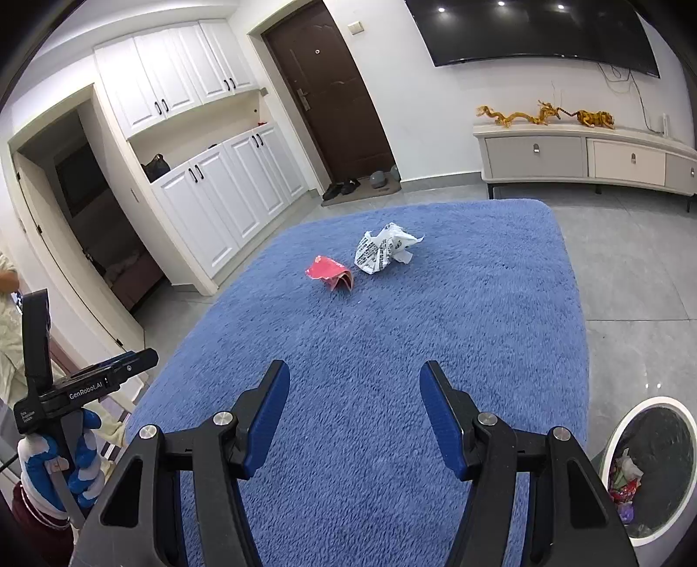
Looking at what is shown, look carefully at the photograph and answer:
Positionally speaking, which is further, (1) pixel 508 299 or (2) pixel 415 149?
(2) pixel 415 149

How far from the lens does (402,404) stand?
0.21 metres

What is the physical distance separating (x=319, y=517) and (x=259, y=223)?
229.1 centimetres

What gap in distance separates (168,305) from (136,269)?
3.655 feet

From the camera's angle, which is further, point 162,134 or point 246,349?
point 162,134

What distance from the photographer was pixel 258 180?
2.08 meters

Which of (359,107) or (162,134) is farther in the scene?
(359,107)

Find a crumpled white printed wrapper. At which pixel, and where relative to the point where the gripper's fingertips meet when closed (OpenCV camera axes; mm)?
[383, 249], offset (35, -97, 202)

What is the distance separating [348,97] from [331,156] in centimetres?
68.5

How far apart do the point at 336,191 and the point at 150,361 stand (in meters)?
2.39

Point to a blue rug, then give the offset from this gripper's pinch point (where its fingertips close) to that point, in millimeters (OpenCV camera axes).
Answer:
(457, 314), offset (102, -20, 125)

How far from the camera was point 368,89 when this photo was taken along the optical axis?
4.489 ft

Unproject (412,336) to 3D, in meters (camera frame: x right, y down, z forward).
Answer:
(0.057, 0.038, 0.256)

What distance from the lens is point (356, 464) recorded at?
7.09 inches

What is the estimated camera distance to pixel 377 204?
1.85 m

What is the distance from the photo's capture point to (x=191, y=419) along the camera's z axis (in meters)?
0.28

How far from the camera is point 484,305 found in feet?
0.81

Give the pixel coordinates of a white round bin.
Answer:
(649,471)

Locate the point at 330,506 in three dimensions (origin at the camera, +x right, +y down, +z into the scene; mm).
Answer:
(-18, 157, 157)

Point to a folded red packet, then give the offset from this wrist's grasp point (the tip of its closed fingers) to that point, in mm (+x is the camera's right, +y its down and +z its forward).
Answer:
[331, 272], offset (-30, -68, 213)

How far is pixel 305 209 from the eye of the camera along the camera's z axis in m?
2.42
